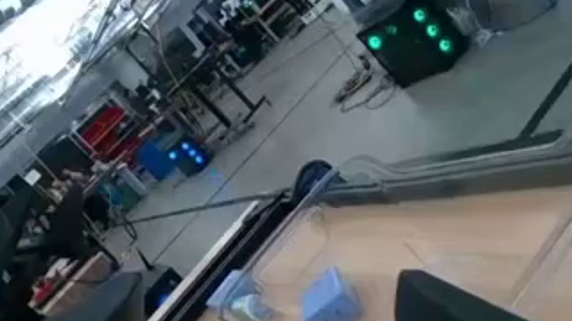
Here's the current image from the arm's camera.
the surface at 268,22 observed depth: 206 in
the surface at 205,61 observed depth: 203 in
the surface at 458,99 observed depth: 124 in
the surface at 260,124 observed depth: 210 in
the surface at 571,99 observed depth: 93 in
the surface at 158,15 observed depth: 194 in
